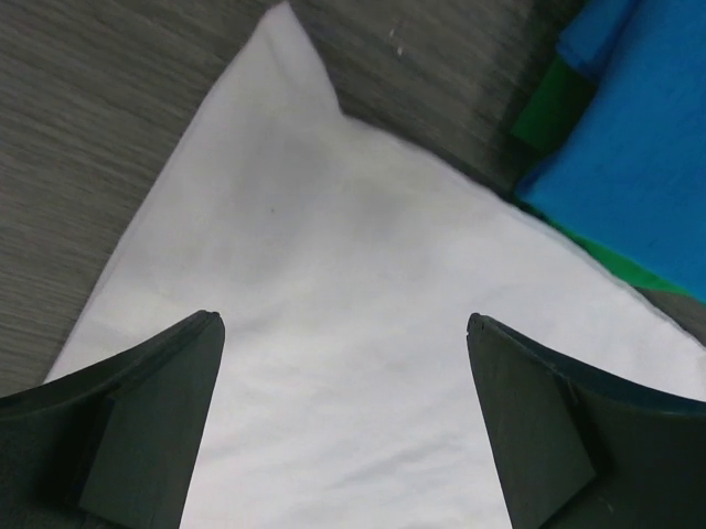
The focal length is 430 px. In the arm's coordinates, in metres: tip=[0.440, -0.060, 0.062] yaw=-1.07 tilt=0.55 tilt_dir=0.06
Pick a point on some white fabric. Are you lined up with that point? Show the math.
White fabric: at (344, 252)
Where the gripper would land: (320, 274)
Gap right in the image ≈ 0.011 m
Gap up in the image ≈ 0.009 m
Image right, in the arm's axes = (cos(yaw), sin(yaw)) = (cos(-1.07), sin(-1.07)) = (0.480, -0.877)
Image up, in the arm's axes = (-sin(yaw), cos(yaw)) = (0.877, 0.480)
Move = gap right × image right + gap up × image up = 0.011 × (0.480, -0.877) + 0.009 × (0.877, 0.480) = (0.013, -0.005) m
New position = tip + move = (0.440, -0.060) + (0.013, -0.005) = (0.453, -0.065) m
Distance to move = √(0.013² + (-0.005)²) = 0.014 m
Lined up (within 0.02 m)? 0.014 < 0.02, so yes
